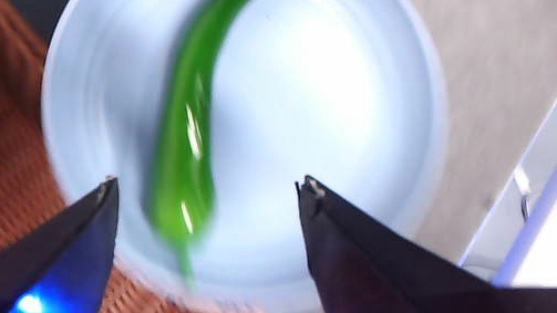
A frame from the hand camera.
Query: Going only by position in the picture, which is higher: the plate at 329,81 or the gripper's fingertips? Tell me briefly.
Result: The plate at 329,81 is higher in the picture.
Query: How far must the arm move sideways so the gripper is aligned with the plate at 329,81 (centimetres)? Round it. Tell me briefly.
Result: 7 cm to the right, more or less.
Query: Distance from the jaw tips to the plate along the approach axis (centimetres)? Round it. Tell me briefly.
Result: 17 cm or so.
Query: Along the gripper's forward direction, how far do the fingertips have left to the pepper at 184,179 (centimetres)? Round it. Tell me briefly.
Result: Approximately 11 cm.
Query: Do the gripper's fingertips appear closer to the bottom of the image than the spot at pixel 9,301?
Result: Nope.
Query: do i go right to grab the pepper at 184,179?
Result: nope
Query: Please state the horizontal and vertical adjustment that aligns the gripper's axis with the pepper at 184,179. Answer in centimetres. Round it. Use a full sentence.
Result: The gripper should go 1 cm to the left and 5 cm down.
